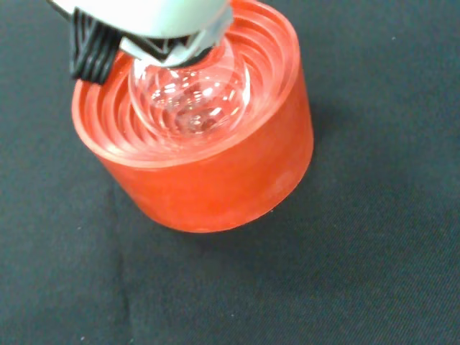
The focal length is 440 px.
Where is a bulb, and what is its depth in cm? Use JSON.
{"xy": [192, 106], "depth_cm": 17.7}
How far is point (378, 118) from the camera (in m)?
0.200
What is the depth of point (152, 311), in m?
0.172
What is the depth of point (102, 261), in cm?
19.1
